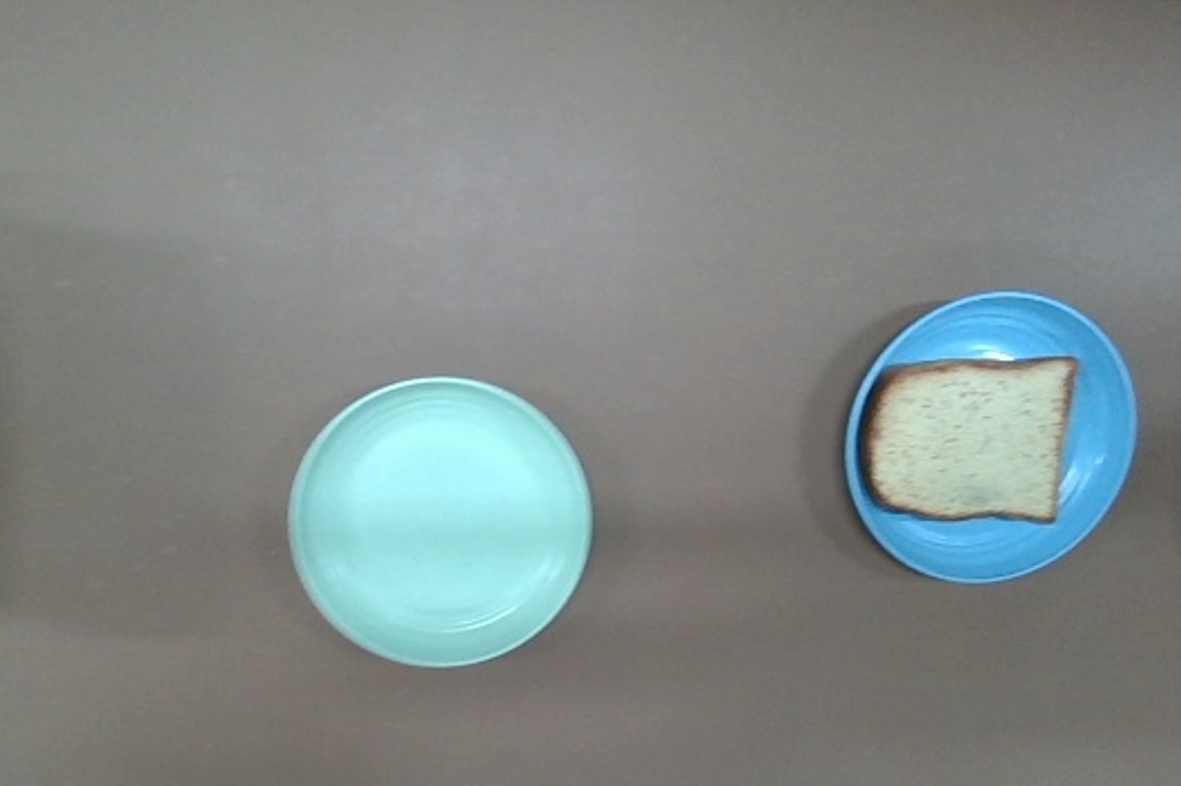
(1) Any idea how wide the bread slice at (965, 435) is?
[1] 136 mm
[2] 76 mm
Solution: [1]
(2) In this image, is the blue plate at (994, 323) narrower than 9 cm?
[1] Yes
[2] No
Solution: [2]
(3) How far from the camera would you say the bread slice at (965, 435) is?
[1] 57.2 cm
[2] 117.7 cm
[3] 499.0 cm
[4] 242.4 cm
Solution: [1]
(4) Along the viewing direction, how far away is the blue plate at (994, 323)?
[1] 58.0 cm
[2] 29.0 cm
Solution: [1]
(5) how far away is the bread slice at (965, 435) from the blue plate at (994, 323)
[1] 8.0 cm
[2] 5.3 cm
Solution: [1]
